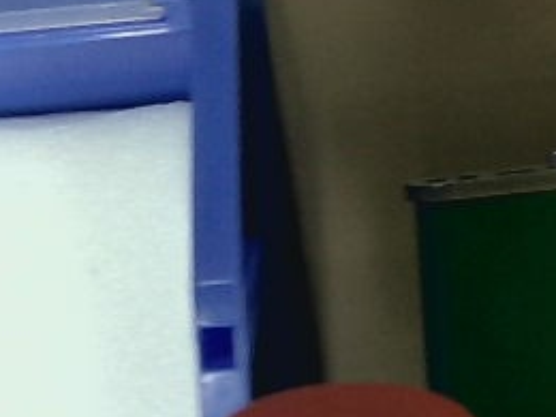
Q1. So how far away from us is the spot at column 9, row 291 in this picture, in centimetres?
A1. Approximately 33.9 centimetres.

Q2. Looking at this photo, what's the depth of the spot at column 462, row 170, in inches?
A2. Approximately 14.3 inches.

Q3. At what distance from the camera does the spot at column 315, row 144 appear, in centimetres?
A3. Approximately 36.3 centimetres.

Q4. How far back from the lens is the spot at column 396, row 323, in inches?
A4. Approximately 14.6 inches.

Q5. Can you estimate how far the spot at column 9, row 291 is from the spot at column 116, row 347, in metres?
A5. Approximately 0.041 metres.

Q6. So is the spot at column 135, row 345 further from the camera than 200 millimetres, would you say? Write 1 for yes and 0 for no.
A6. 1

